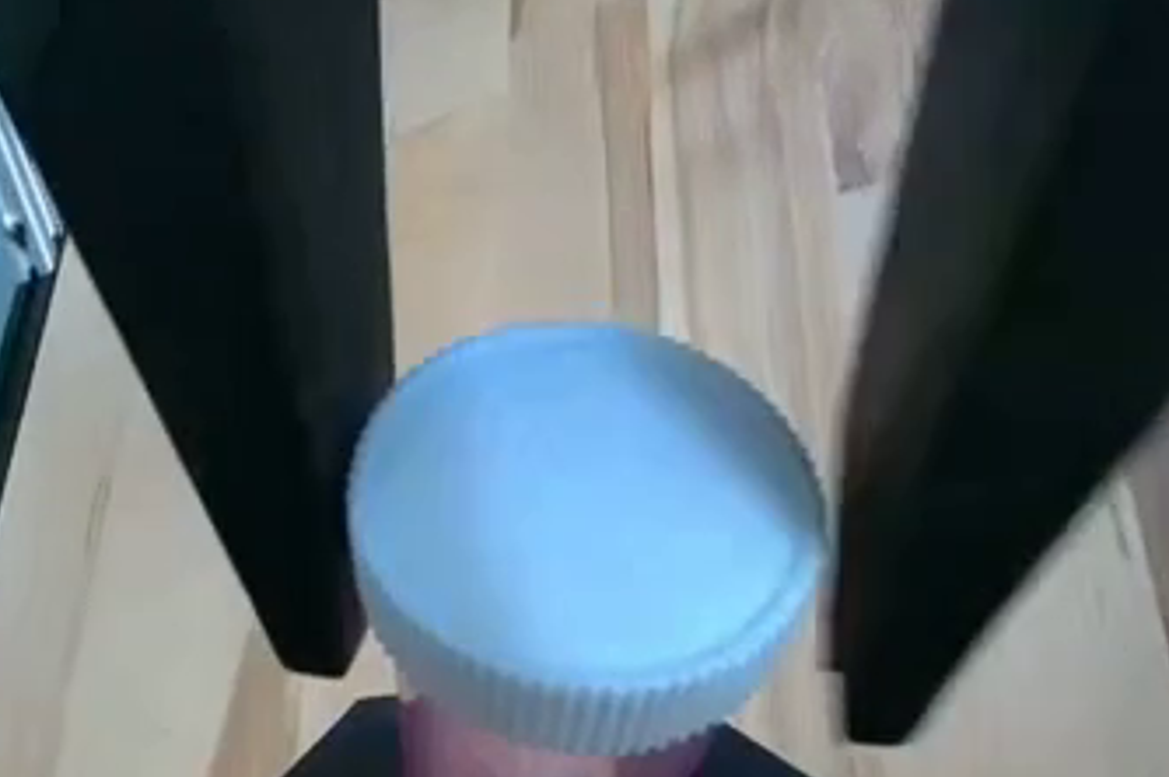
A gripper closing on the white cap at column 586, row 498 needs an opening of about 1.0 inches.
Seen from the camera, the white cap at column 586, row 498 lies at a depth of 2.5 inches.
